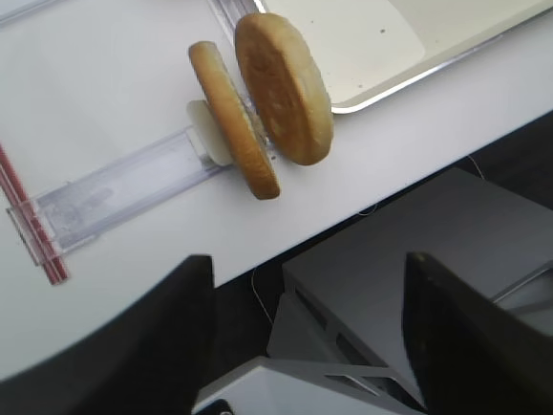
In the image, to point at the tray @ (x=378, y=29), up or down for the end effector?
Up
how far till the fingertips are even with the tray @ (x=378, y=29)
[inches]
Approximately 9.3 inches
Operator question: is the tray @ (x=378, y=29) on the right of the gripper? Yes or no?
Yes
